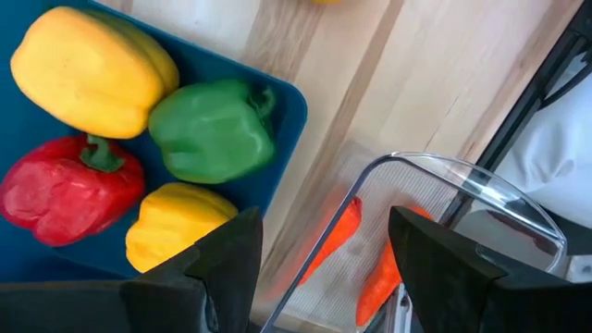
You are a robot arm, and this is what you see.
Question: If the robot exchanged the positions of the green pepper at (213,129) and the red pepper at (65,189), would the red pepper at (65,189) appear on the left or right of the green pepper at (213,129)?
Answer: right

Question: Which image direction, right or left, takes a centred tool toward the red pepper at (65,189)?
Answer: left

